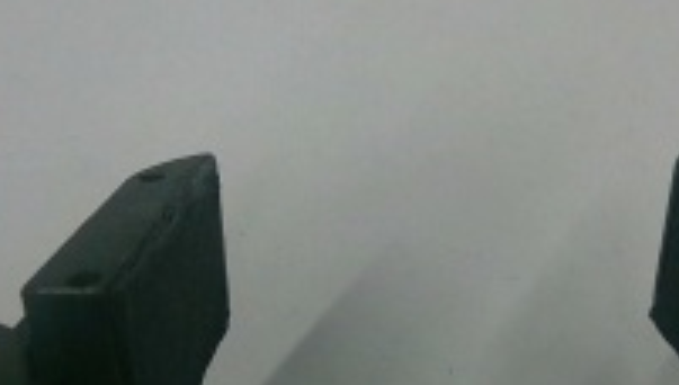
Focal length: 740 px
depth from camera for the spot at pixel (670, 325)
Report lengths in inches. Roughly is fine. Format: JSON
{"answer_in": 4}

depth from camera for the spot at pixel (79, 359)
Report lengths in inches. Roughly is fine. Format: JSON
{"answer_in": 3}

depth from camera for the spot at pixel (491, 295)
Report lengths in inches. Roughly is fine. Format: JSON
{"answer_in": 5}

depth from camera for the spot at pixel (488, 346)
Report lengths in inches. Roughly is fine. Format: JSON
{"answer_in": 5}

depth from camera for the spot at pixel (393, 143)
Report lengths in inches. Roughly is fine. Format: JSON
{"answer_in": 5}

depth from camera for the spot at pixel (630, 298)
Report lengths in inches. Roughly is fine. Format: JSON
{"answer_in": 5}

